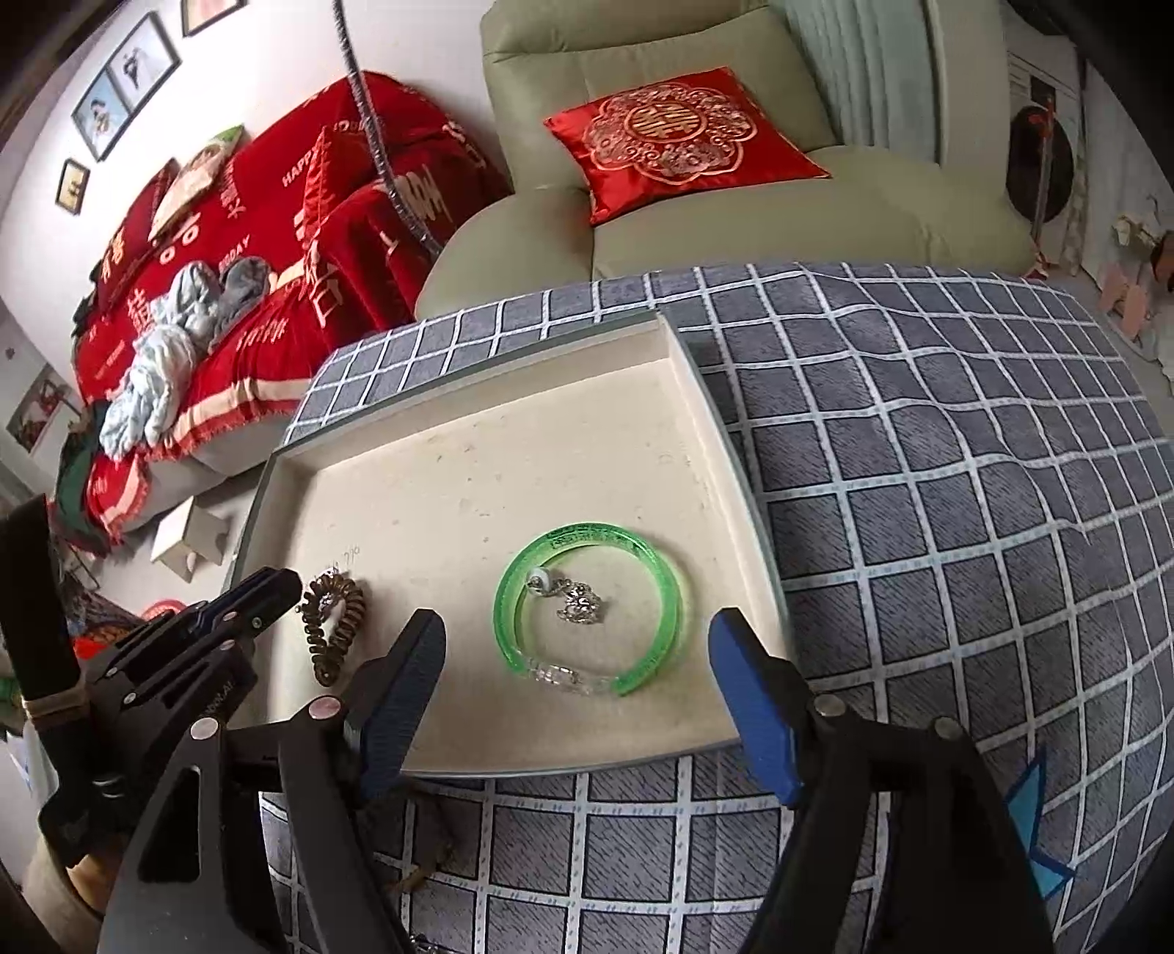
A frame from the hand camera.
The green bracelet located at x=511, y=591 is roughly 7.7cm across.
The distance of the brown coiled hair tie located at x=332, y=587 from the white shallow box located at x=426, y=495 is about 7.5cm.
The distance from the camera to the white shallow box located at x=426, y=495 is 24.9cm.
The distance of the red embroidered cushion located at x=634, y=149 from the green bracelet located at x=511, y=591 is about 74.3cm.
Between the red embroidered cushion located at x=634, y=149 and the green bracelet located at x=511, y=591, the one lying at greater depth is the red embroidered cushion.
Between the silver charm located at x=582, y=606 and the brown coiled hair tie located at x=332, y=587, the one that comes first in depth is the silver charm.
